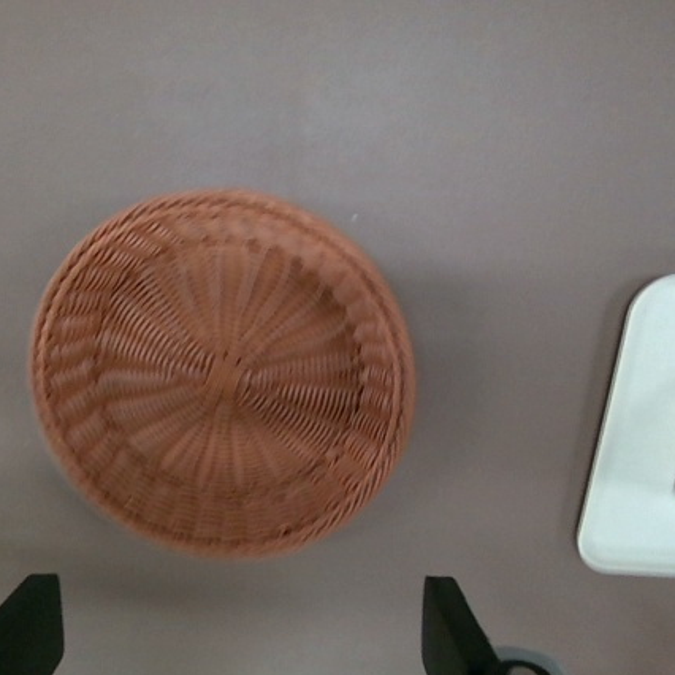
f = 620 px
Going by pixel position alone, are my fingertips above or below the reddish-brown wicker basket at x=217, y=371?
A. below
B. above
A
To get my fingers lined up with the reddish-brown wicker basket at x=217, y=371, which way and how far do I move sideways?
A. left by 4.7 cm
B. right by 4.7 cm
A
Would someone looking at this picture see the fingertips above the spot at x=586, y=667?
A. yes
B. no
A
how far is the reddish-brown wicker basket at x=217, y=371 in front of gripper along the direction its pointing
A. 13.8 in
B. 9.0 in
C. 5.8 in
A
